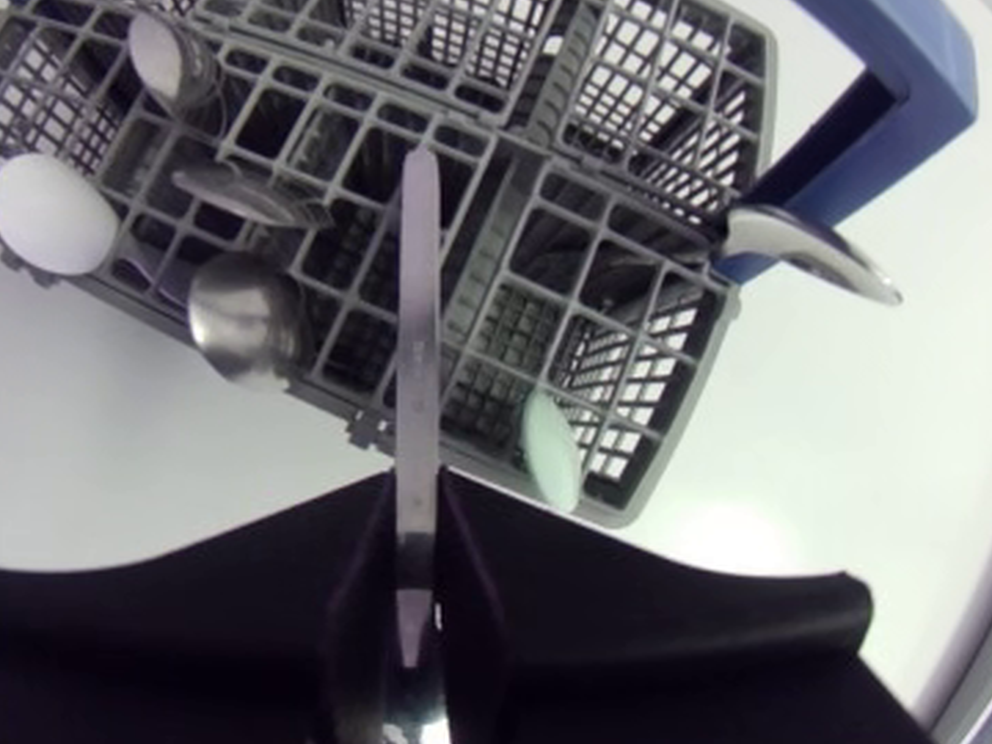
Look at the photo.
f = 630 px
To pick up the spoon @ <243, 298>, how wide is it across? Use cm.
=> 2.3 centimeters
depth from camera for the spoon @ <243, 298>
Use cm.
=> 11.6 centimeters
